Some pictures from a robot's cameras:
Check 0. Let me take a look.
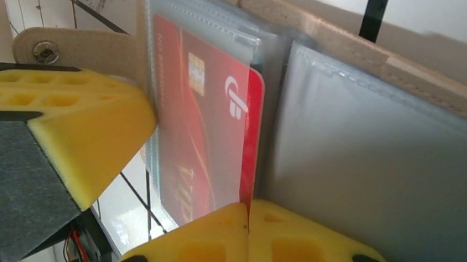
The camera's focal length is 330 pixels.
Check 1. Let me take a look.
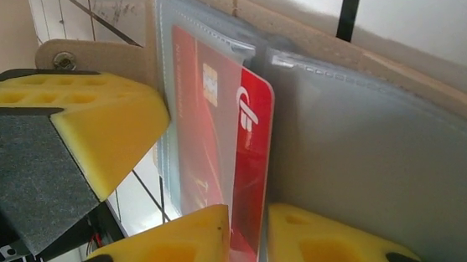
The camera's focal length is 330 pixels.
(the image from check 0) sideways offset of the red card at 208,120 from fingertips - 1.1 centimeters to the left
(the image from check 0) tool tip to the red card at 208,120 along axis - 1.3 centimeters
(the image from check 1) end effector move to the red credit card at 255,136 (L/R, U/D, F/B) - 0.1 centimeters to the right; 2.9 centimeters up; 0.1 centimeters back
